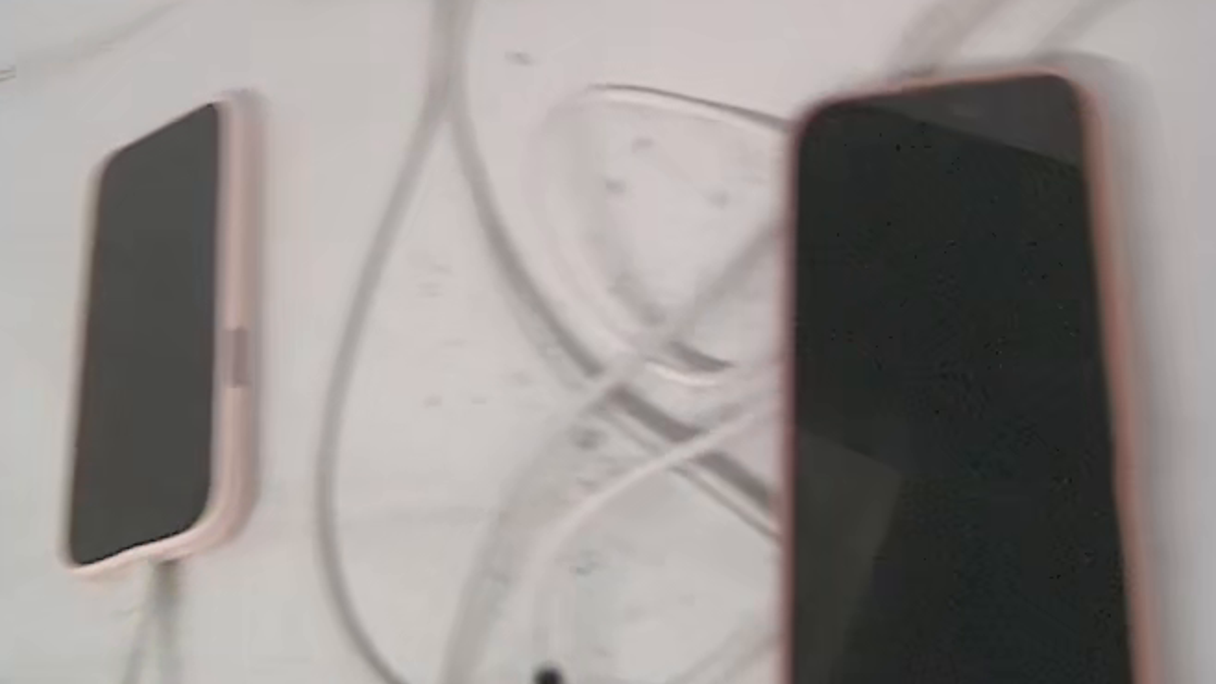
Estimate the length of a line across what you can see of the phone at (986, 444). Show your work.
Physical size ≈ 7.2 cm
Endpoints: (788, 444), (1124, 444)
Size in pixels = 1124 − 788 = 336 px
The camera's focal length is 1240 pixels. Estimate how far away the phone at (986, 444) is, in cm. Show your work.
Depth = focal length × physical size ÷ size in pixels = 1240 × 7.2 ÷ 336 = 26.6 cm
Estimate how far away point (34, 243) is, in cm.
50.7
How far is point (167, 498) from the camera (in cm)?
40.1
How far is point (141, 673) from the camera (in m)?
0.39
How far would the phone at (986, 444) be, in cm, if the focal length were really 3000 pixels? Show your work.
Depth = focal length × physical size ÷ size in pixels = 3000 × 7.2 ÷ 336 = 64.3 cm
